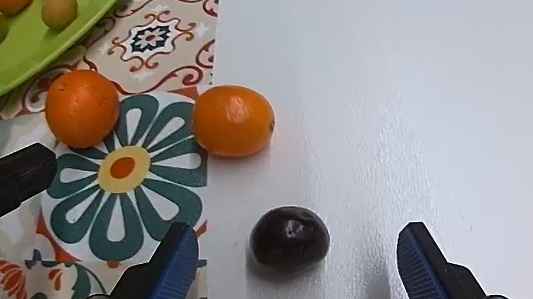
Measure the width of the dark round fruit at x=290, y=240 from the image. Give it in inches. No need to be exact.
Around 1 inch
